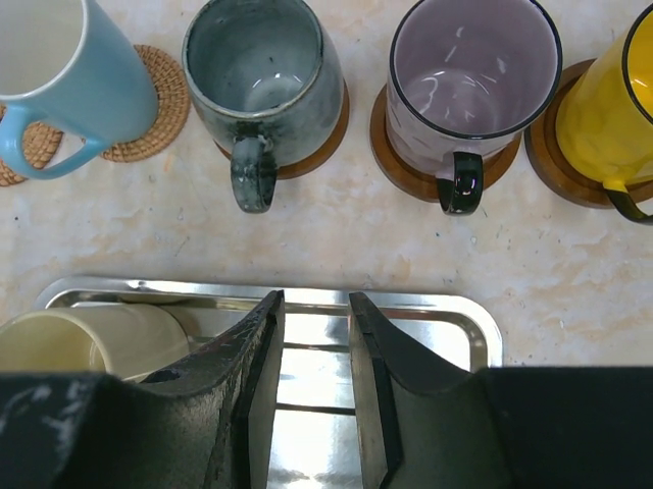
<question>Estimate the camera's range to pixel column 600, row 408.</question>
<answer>3.3 centimeters</answer>
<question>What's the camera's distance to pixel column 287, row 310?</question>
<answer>29.3 centimeters</answer>
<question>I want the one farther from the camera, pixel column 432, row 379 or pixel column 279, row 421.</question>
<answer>Pixel column 279, row 421</answer>
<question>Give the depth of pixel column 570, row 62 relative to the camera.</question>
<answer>29.8 centimeters</answer>
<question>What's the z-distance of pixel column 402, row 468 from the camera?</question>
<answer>6.6 centimeters</answer>
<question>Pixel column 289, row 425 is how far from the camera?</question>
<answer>28.7 centimeters</answer>
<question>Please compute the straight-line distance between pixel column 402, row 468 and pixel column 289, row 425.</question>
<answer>24.2 centimeters</answer>
